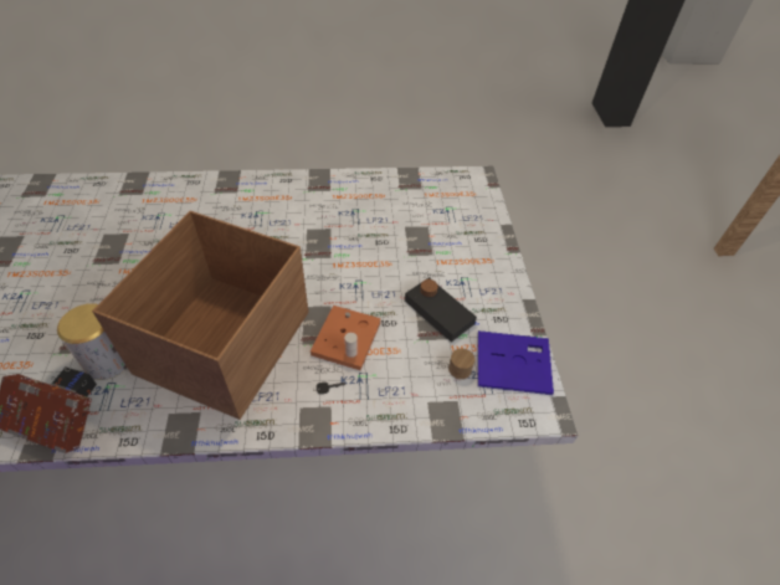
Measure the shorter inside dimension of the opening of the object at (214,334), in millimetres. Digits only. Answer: 196
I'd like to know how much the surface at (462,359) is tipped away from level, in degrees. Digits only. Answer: 1
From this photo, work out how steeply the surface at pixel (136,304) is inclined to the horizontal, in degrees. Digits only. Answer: 90
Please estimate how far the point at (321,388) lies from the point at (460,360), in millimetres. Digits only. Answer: 226
